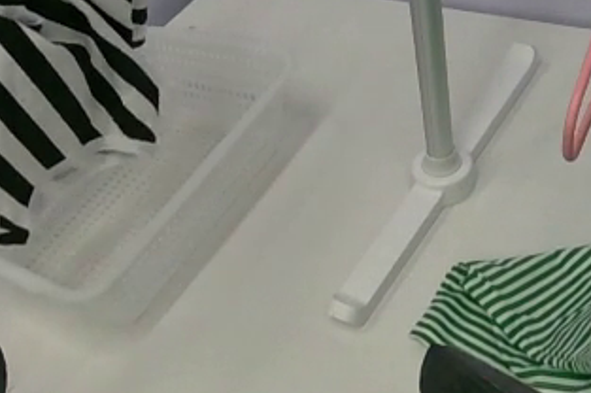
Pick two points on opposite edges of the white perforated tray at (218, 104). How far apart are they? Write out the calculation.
True span ≈ 35.3 cm
Opposite edges: (11, 283), (278, 56)
Span in pixels = sqrt((278 - 11)^2 + (283 - 56)^2) = 350 px
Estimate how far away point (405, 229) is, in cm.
66.6
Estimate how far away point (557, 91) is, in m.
0.742
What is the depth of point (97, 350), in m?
0.716
